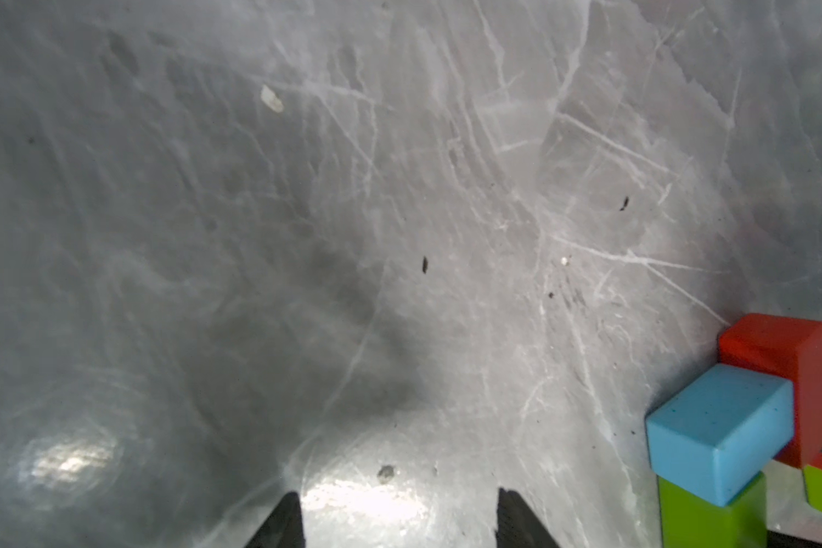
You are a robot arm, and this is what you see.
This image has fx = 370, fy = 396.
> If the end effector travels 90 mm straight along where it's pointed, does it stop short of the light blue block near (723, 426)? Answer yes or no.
No
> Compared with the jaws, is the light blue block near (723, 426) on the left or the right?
right
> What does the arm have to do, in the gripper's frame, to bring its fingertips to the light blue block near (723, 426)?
Right by 126 mm / down by 22 mm / forward by 49 mm
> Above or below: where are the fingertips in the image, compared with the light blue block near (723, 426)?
Below
